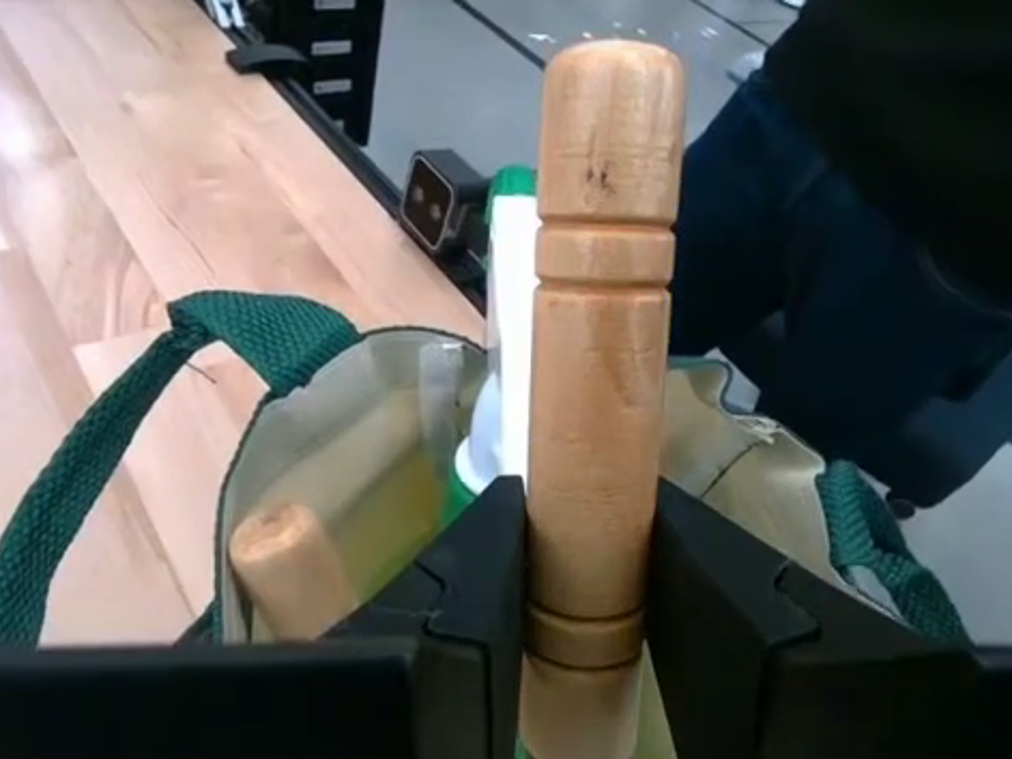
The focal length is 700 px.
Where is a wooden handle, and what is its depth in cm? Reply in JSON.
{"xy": [615, 78], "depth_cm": 7.8}
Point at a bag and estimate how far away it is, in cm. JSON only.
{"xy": [357, 426], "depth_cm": 15.7}
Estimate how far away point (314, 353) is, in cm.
15.3
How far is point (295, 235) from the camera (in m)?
0.410
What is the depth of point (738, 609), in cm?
6.4
